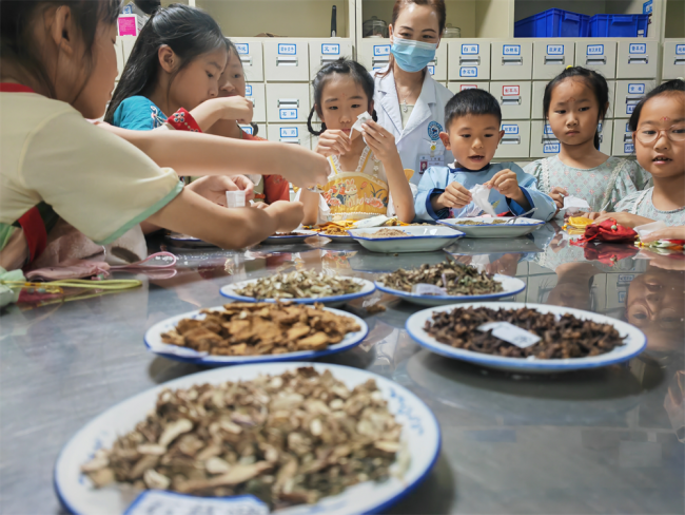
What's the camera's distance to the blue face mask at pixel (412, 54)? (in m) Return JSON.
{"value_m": 1.88}
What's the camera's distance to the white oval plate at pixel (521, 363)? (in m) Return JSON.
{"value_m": 0.55}
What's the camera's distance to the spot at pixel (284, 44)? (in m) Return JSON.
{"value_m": 2.50}
